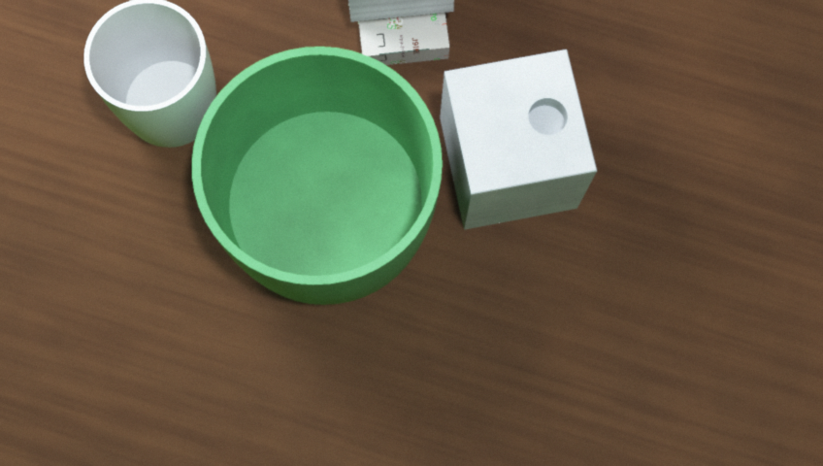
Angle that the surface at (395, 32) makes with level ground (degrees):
0
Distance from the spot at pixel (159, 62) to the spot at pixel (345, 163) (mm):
114
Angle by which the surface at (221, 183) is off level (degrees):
85
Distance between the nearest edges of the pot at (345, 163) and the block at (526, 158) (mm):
10
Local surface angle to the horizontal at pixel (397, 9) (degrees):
77
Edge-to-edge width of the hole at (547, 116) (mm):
19
